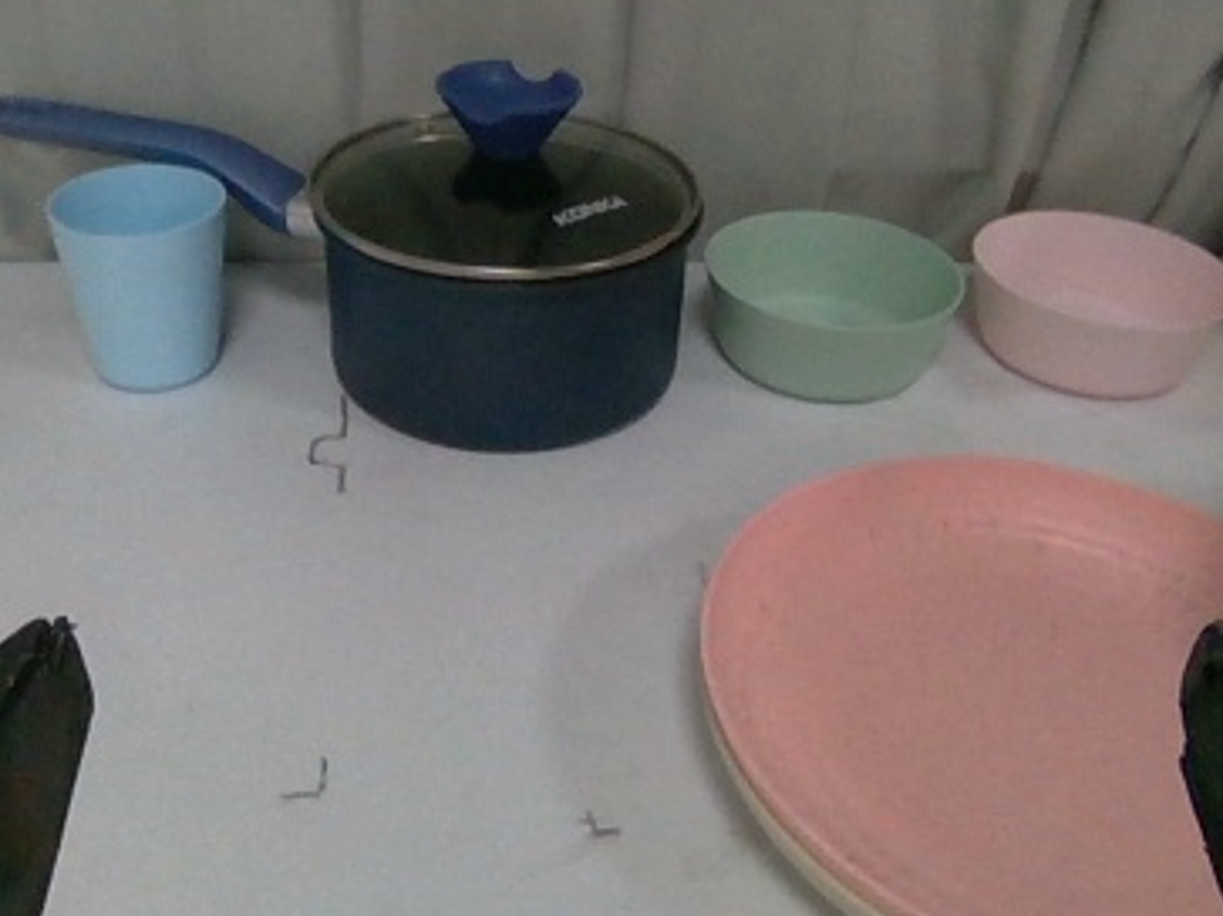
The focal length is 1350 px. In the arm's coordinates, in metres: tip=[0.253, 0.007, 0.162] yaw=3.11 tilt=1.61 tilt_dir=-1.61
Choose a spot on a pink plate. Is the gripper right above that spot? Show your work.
Pink plate: pixel (1059, 685)
Spot straight below the gripper: below the image
Gap right in the image ≈ 0.189 m
Gap up in the image ≈ 0.257 m
Image right, in the arm's axes = (cos(yaw), sin(yaw)) = (cos(3.11), sin(3.11)) = (-1.000, 0.032)
Image up, in the arm's axes = (-sin(yaw), cos(yaw)) = (-0.032, -1.000)
Move = gap right × image right + gap up × image up = 0.189 × (-1.000, 0.032) + 0.257 × (-0.032, -1.000) = (-0.197, -0.251) m
Target = tip + move = (0.253, 0.007) + (-0.197, -0.251) = (0.056, -0.244) m
Length of the move = √((-0.197)² + (-0.251)²) = 0.319 m
Lined up (within 0.02 m)? 0.319 ≥ 0.02, so no
